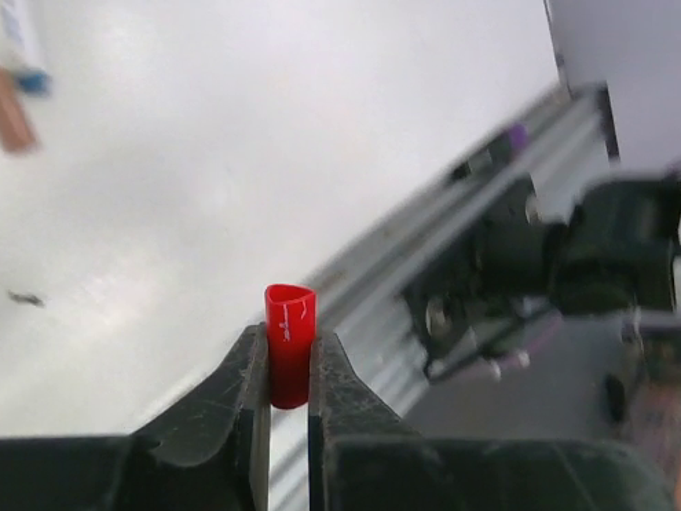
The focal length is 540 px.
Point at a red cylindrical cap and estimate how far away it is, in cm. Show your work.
Position in the image: (290, 306)
Opposite edges: (290, 285), (290, 408)
Size in the image = 408 − 285 = 123 px
Real size ≈ 3.1 cm
Distance from the camera = focal length × real size / size in the image = 540 × 3.1 / 123 = 13.6 cm
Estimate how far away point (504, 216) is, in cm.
45.3
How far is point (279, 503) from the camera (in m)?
0.110
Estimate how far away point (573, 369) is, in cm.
59.1
